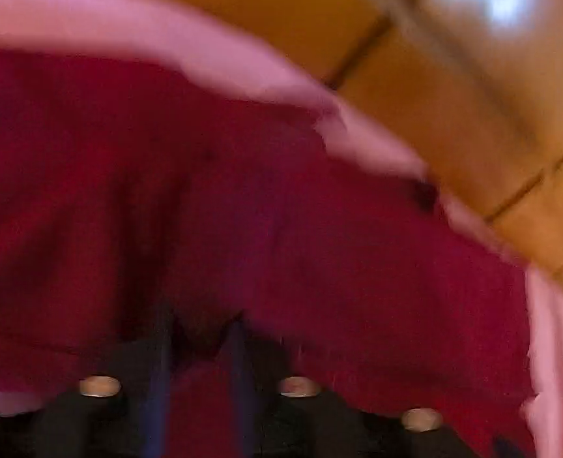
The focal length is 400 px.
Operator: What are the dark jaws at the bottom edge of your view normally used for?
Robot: They are normally used for gripping and holding objects.
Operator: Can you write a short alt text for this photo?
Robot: Dark gripper jaws reach toward deep red fabric lying over something pink, with a tiled floor beyond.
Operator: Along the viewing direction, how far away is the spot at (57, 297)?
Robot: Roughly 118mm.
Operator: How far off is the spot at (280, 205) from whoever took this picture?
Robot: Roughly 191mm.
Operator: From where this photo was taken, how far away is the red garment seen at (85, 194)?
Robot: Roughly 140mm.
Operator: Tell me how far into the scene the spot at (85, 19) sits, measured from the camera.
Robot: Roughly 236mm.
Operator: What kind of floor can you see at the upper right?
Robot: Brownish-orange tiled floor
